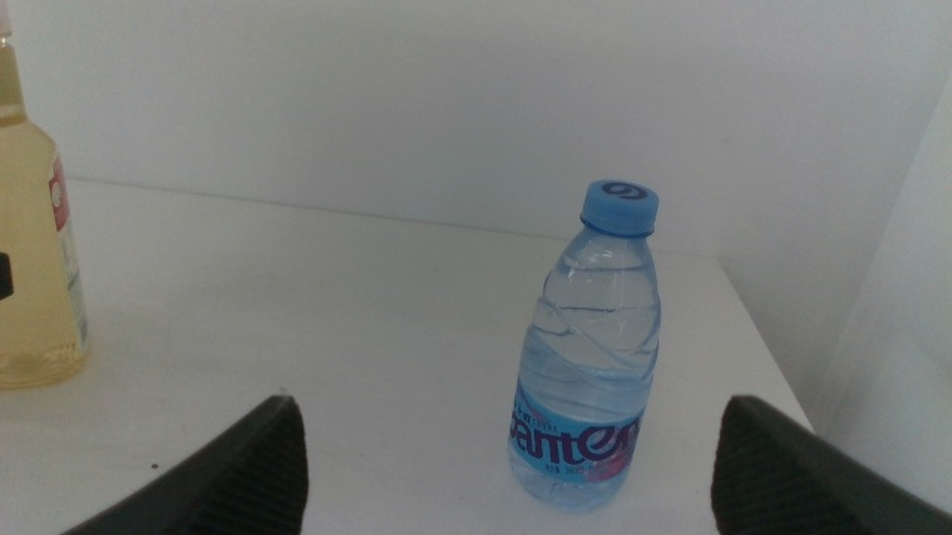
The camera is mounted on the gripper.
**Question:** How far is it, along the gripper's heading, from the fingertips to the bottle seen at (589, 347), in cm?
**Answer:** 17.2

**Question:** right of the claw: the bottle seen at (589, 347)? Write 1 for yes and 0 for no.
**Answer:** 1

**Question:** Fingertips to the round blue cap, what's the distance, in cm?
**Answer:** 17.9

